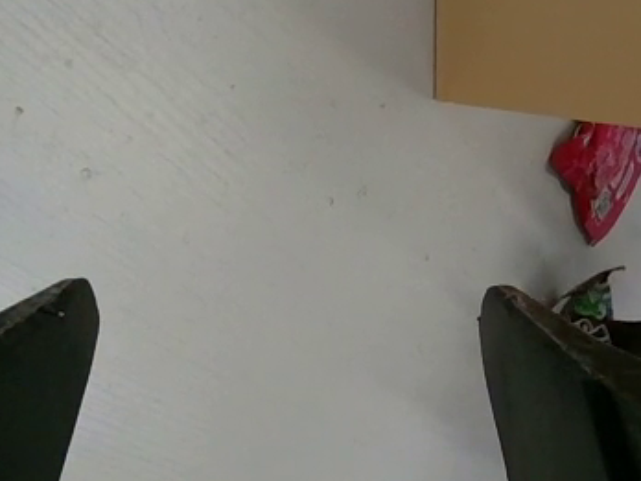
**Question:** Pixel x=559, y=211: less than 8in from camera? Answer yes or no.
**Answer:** No.

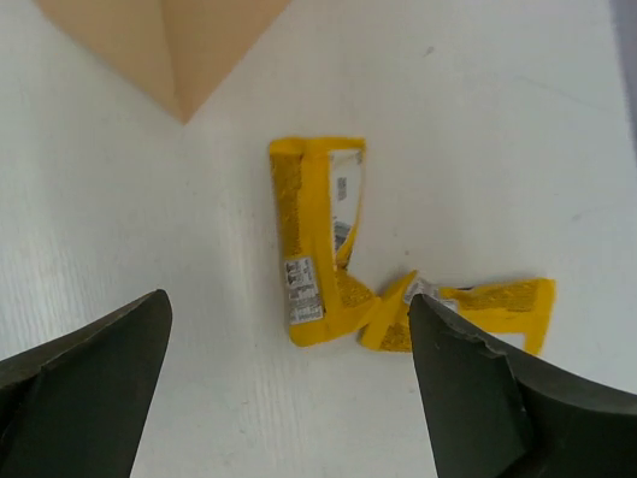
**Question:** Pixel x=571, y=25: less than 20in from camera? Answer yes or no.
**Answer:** Yes.

